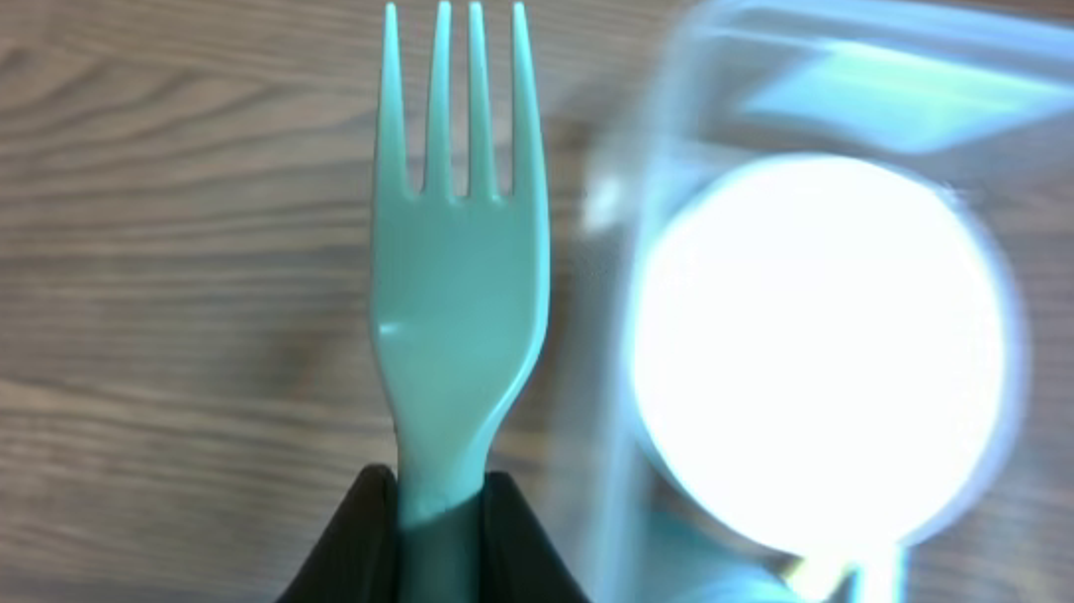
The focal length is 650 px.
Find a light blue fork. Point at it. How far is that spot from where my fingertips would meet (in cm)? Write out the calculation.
Where the fingertips would meet: pixel (441, 496), depth ≈ 9.5 cm
Light blue fork: pixel (459, 248), depth ≈ 9.6 cm
Ahead = object depth − fingertip depth = 9.6 − 9.5 = 0.1 cm
Right of the fingertips ≈ 0.3 cm
Down from the fingertips ≈ -3.7 cm
Straight-line distance = √(ahead² + right² + down²) = √(0.1² + 0.3² + (-3.7)²) = 3.7 cm
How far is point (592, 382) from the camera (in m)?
0.25
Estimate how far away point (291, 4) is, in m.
0.25
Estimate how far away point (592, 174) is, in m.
0.26
